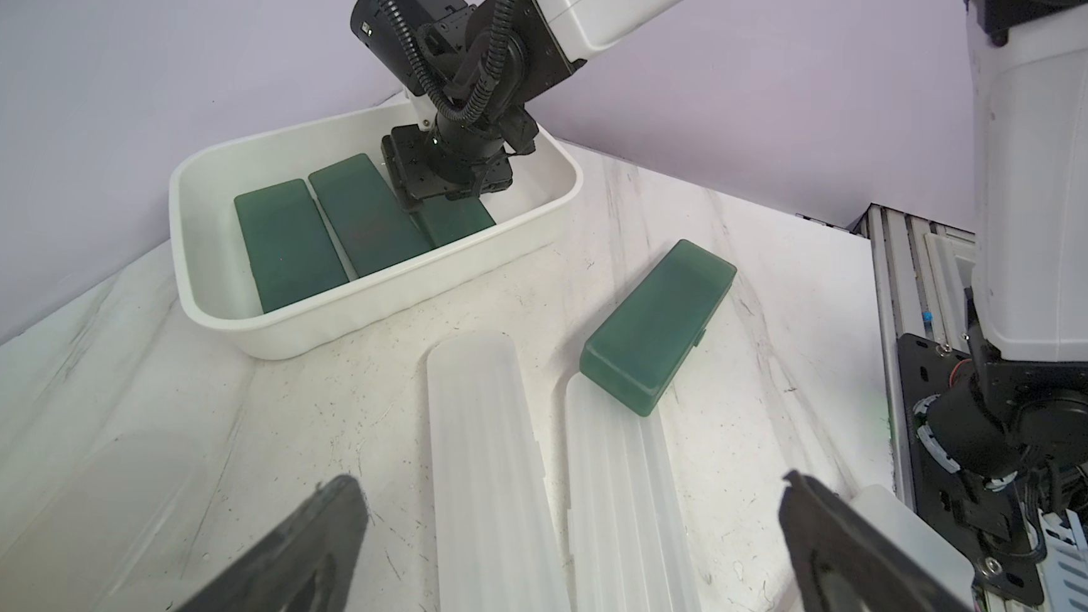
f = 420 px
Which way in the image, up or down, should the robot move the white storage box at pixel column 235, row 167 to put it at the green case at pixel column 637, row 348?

Down.

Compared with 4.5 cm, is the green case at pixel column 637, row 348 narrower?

No.

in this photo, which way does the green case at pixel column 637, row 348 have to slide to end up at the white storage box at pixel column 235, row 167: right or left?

Left.

